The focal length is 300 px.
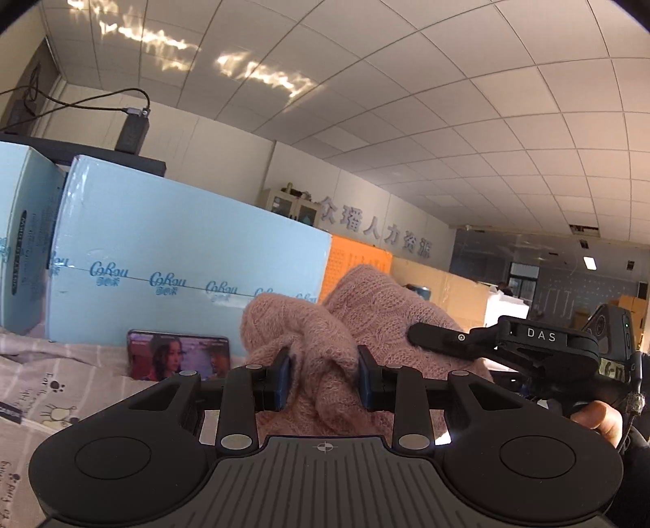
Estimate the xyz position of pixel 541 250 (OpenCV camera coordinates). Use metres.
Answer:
(4.433, -0.611, 5.115)

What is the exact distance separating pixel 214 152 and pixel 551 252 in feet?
21.001

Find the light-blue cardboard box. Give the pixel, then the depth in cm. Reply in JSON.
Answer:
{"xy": [183, 252], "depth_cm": 39.4}

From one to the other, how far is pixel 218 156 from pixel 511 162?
12.240 feet

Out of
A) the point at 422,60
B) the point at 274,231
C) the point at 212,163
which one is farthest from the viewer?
the point at 212,163

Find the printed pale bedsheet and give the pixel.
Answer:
(37,390)

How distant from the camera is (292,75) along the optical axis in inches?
95.10

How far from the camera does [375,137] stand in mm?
3408

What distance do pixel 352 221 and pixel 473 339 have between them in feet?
16.124

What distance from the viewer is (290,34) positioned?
5.909 ft

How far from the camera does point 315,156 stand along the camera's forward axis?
4.479m

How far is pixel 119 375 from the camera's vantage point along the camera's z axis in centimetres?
30.8

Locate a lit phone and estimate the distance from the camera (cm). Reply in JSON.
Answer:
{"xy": [179, 358], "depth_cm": 38.7}

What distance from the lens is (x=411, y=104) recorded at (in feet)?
8.150

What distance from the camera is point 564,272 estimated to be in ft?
16.825

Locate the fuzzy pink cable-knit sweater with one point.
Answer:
[345,325]

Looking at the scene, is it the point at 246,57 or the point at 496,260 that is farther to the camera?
the point at 496,260

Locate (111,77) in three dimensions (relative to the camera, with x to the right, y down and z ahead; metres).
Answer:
(-2.623, -2.466, 2.351)

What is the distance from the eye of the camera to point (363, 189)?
5.028 m

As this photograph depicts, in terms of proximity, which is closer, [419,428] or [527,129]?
[419,428]

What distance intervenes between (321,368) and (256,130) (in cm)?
440.2
